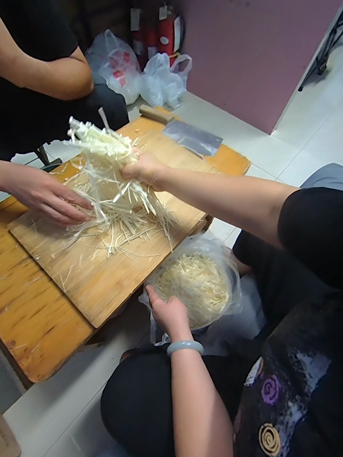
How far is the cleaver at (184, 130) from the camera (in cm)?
64.1
